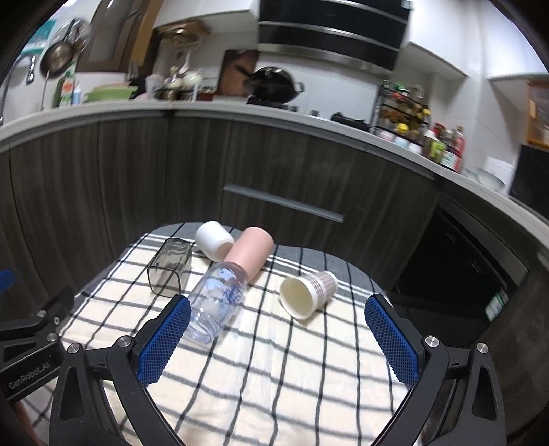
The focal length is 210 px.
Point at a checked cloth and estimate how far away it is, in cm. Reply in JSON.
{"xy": [277, 378], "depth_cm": 23.4}
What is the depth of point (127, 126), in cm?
62.6
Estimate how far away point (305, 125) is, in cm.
76.9
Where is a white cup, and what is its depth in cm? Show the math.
Pixel: (212, 237)
Edge pixels: (203, 252), (225, 229)
Apparent size = √((225 - 203)² + (252 - 229)²) = 32 px
Real size ≈ 6.3 cm
Distance = focal length · real size / apparent size = 210 · 6.3 / 32 = 41.3 cm
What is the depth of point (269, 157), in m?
0.87
